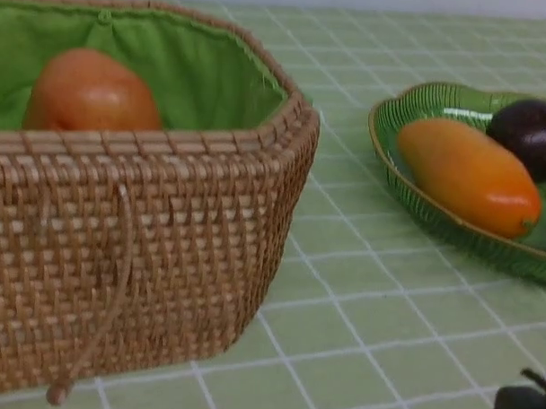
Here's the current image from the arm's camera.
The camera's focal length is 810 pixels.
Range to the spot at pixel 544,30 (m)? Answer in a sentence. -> From where the picture was taken, the spot at pixel 544,30 is about 1.025 metres away.
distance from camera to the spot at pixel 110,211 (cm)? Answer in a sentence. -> The estimated depth of the spot at pixel 110,211 from the camera is 31.0 centimetres.
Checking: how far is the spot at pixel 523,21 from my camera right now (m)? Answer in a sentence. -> From where the picture was taken, the spot at pixel 523,21 is about 1.042 metres away.
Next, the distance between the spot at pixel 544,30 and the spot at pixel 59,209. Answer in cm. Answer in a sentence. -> The distance separating the spot at pixel 544,30 and the spot at pixel 59,209 is roughly 86.1 centimetres.
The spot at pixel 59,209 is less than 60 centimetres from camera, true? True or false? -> True.
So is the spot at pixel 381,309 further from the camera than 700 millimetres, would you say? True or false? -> False.
